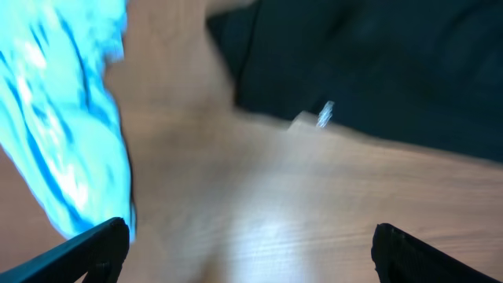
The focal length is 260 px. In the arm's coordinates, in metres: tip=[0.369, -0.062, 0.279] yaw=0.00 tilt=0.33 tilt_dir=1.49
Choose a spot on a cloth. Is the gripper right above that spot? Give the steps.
Cloth: at (394, 59)
Where the gripper would land: (246, 139)
Gap right in the picture ≈ 0.209 m
Gap up in the picture ≈ 0.118 m
Picture right, in the arm's axes = (cos(yaw), sin(yaw)) = (cos(0.00), sin(0.00)) = (1.000, 0.000)
Picture up, in the arm's axes = (-sin(yaw), cos(yaw)) = (0.000, 1.000)
Move = gap right * picture right + gap up * picture up = 0.209 * (1.000, 0.000) + 0.118 * (0.000, 1.000) = (0.209, 0.118) m
New position = tip + move = (0.369, -0.062) + (0.209, 0.118) = (0.578, 0.056) m
Length of the move = sqrt(0.209^2 + 0.118^2) = 0.240 m
Lined up (within 0.02 m)? 0.240 >= 0.02, so no
